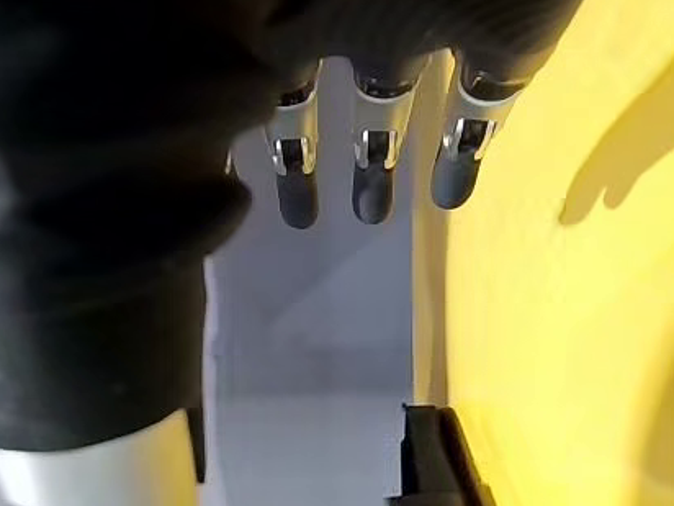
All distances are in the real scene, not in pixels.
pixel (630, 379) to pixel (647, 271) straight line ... 37 mm
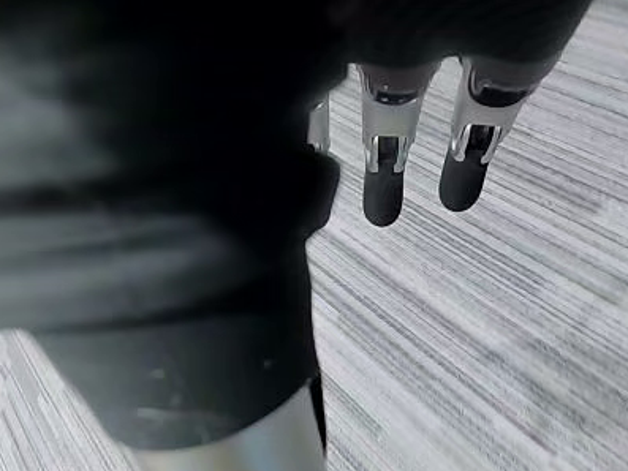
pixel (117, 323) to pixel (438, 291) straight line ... 594 mm
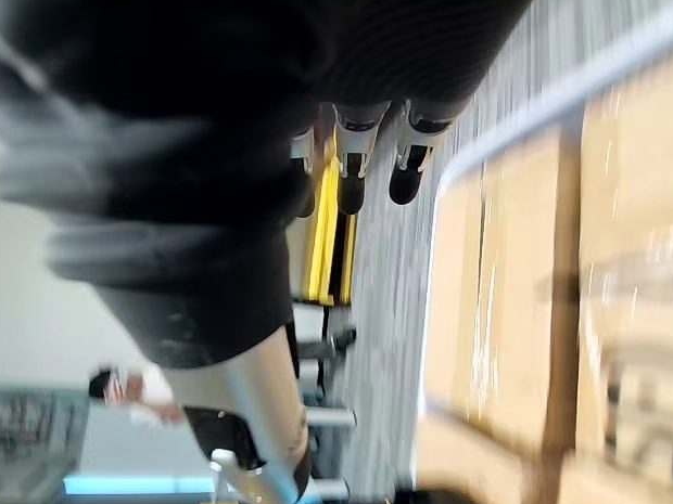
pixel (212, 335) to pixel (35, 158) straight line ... 43 mm
